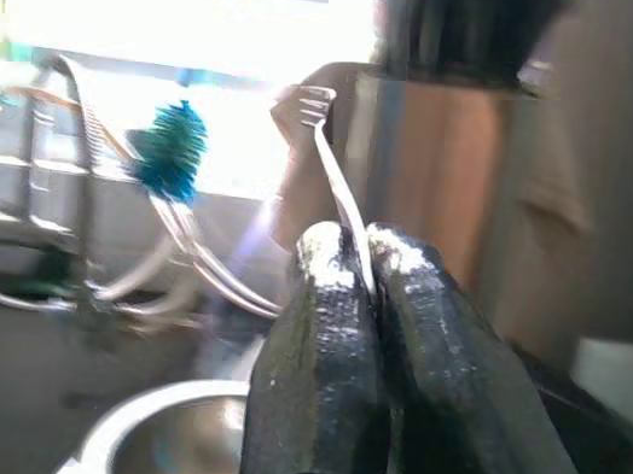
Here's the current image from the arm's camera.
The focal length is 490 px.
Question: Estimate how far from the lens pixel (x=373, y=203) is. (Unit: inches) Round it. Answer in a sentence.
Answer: From the lens, pixel (x=373, y=203) is about 13 in away.

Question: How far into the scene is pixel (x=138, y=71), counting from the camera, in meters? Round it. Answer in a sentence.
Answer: From the lens, pixel (x=138, y=71) is about 0.51 m away.

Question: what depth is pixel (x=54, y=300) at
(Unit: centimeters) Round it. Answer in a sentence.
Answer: The range from the camera to pixel (x=54, y=300) is 48 cm.

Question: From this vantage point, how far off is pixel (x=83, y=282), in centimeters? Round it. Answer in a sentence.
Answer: Pixel (x=83, y=282) has a depth from the camera of 38 cm.

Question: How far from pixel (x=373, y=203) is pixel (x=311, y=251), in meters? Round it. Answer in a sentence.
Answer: The Euclidean distance from pixel (x=311, y=251) to pixel (x=373, y=203) measures 0.26 m.

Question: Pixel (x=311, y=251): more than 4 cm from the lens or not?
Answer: Yes

